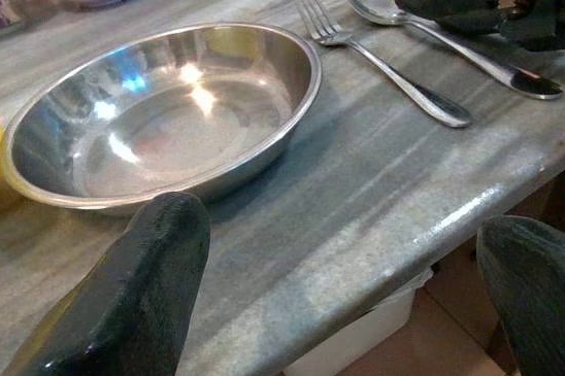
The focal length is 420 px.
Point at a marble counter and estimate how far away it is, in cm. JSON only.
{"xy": [333, 218], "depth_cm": 17.7}
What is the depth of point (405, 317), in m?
0.856
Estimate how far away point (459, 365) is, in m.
0.815
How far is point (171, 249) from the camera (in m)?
0.076
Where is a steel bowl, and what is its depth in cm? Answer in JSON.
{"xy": [159, 109], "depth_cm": 24.3}
